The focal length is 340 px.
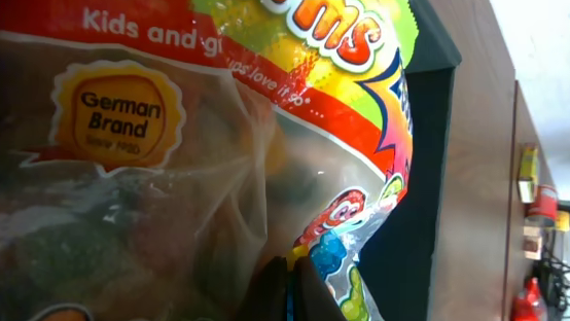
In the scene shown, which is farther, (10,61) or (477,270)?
(477,270)

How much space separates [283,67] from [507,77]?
0.80 m

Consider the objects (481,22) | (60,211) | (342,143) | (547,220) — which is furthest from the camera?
(547,220)

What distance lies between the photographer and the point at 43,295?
0.07m

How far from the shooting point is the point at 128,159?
8.0 centimetres

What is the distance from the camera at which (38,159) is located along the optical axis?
0.246ft

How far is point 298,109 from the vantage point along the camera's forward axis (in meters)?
0.10

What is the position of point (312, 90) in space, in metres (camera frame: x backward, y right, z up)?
(-0.096, 0.008, 0.020)

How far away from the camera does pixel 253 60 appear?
91mm

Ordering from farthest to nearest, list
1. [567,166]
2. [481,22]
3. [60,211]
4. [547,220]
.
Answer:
1. [567,166]
2. [547,220]
3. [481,22]
4. [60,211]

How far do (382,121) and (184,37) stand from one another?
0.06 m

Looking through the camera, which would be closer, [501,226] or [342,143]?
[342,143]

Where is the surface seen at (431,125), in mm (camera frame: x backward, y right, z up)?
(-180, 80, 19)

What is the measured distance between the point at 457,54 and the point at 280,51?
0.14 m

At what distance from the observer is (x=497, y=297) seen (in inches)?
26.29

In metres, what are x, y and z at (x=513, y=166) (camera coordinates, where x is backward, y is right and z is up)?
(-0.770, 0.535, -0.013)

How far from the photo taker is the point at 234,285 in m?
0.09

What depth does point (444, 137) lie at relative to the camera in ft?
0.58

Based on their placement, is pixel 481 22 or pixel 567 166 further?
pixel 567 166

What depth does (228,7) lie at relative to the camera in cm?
8.5

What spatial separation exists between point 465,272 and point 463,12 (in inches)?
14.82

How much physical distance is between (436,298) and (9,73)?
44.9 cm

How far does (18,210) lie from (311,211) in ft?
0.23
